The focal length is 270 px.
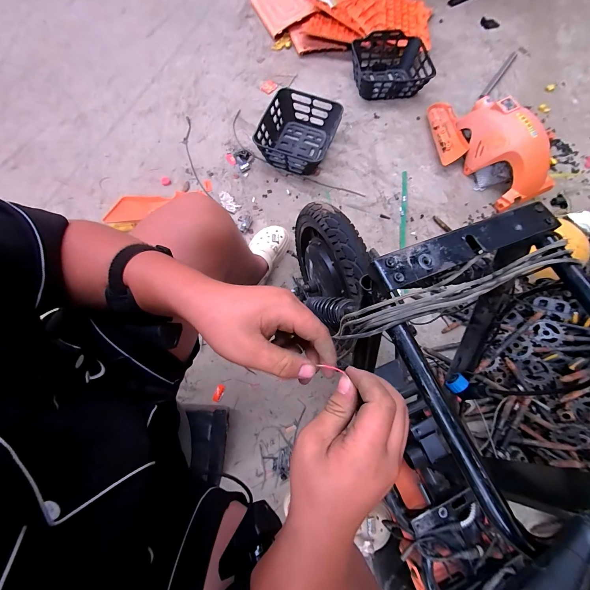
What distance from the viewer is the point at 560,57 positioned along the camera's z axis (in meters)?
1.51

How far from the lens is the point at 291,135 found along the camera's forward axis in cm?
117.0

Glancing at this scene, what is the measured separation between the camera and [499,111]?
101.0cm

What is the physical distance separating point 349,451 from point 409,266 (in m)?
0.17

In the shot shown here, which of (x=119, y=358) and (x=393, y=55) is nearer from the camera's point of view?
(x=119, y=358)

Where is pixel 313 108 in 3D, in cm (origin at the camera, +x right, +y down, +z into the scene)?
(7.7, -78.8, 113.5)

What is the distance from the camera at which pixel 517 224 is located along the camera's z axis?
0.907ft

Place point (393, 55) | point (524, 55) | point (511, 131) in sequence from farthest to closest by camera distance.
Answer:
point (524, 55)
point (393, 55)
point (511, 131)

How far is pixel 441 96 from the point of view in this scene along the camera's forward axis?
4.290ft

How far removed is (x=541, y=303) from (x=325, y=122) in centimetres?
105.9

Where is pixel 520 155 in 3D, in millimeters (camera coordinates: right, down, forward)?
(833, -516, 994)

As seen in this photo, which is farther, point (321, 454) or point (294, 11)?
point (294, 11)

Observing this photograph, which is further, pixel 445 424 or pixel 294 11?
pixel 294 11

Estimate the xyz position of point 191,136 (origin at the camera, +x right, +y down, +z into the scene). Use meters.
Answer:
(-0.438, -0.669, 1.134)

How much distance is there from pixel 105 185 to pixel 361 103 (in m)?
1.18

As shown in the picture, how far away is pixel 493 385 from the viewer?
81.7 centimetres

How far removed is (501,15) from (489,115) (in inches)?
50.88

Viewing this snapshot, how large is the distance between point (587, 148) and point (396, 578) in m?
1.87

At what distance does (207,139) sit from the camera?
114.4 cm

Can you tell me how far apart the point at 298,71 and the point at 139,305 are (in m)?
1.53

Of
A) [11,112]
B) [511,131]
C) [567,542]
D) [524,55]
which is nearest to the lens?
[567,542]

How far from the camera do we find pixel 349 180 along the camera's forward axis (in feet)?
3.68

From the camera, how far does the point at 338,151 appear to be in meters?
1.17
